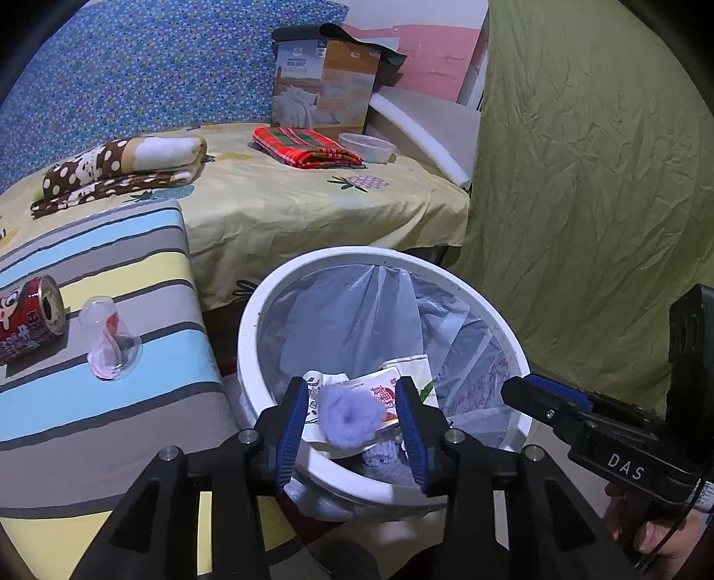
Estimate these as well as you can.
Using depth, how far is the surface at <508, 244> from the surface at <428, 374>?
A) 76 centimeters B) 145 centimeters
A
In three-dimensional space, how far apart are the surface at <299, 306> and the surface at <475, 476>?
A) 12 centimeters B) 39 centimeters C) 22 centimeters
C
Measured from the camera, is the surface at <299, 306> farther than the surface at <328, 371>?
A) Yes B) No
B
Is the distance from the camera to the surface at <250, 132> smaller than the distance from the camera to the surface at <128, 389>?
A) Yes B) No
B
